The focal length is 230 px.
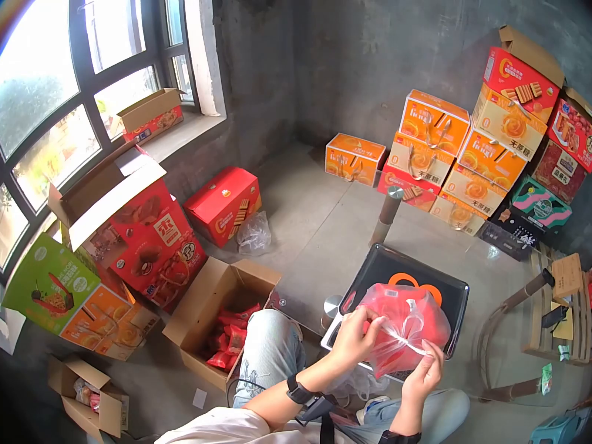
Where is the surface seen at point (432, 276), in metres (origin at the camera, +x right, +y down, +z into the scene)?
(0.395, 0.163, 0.563)

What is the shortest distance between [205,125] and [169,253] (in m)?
0.764

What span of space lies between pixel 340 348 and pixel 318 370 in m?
0.058

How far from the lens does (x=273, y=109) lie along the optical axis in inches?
59.56

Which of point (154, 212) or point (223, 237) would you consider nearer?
point (154, 212)

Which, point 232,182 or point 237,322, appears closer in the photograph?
point 237,322

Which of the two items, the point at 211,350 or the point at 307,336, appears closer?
the point at 211,350

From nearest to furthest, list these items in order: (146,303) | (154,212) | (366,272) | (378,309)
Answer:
(378,309) < (366,272) < (154,212) < (146,303)

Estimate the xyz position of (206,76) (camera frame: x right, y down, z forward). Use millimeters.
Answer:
(-554, -867, 1092)

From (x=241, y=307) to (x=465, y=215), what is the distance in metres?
1.484

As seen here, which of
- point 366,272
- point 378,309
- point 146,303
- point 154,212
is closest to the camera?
point 378,309

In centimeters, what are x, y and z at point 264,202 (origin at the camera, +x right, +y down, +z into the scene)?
(-21.3, -12.9, 150.3)

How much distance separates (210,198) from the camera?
122.2cm

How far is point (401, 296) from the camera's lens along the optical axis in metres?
0.469

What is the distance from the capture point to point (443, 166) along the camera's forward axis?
1152 mm

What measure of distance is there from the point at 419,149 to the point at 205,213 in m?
1.286

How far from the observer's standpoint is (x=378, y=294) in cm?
48.4

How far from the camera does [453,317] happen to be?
18.42 inches

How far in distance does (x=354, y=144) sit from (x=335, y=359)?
146.7 centimetres

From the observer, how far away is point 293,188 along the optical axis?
1.597m

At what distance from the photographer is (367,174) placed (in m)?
1.536

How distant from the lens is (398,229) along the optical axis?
1.376 metres

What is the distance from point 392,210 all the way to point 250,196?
82.3 centimetres
